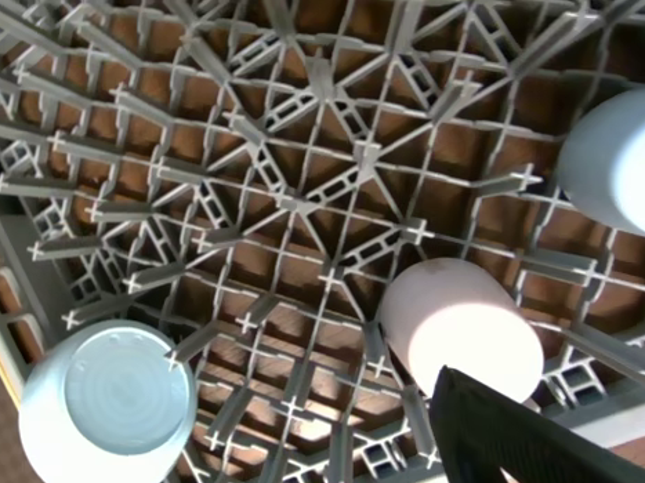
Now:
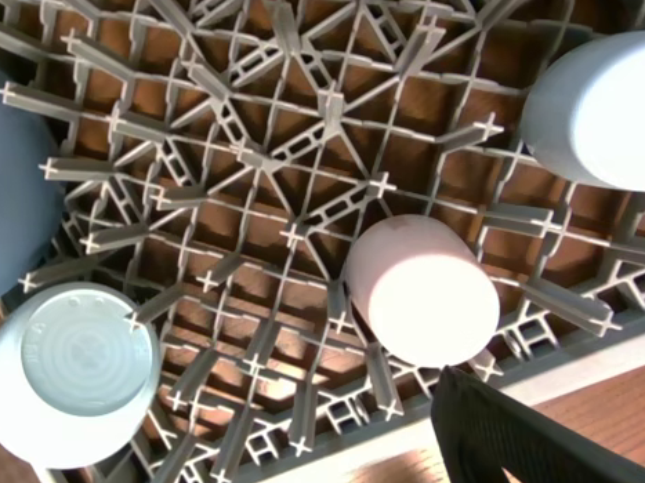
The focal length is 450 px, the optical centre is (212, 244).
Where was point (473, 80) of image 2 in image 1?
[506, 127]
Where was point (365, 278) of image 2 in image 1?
[403, 324]
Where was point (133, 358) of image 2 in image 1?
[170, 396]
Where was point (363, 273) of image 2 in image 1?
[401, 319]
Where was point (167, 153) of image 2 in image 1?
[204, 195]
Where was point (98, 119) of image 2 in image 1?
[138, 162]
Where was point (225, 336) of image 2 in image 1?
[259, 374]
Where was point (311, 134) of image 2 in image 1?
[345, 178]
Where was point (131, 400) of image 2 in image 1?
[169, 439]
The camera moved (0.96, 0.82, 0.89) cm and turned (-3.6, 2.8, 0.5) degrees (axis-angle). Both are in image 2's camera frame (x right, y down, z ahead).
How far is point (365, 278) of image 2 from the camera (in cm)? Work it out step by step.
Same point in image 1: (403, 324)
Lens distortion: small
Corrected for the turn = (403, 324) rotated by (3.6, -2.8, -0.5) degrees = (377, 292)
Parallax in y = 292 − 278 = 14 px
Pixels from centre = 292 − 244 = 48 px
Depth = (focal length × move down − pixels from centre × move ahead) / parallax = (450 × 0.82 − 48 × 0.89) / 14 = (369 − 42.72) / 14 = 326.28 / 14 = 23.3 cm
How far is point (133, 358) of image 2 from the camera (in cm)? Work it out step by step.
Same point in image 1: (170, 396)
Lens distortion: small
Corrected for the turn = (170, 396) rotated by (3.6, -2.8, -0.5) degrees = (150, 366)
Parallax in x = 150 − 133 = 17 px
Pixels from centre = 150 − 212 = -62 px
Depth = (focal length × move right − pixels from centre × move ahead) / parallax = (450 × 0.96 − (-62) × 0.89) / 17 = (432 − (-55.18)) / 17 = 487.18 / 17 = 28.7 cm
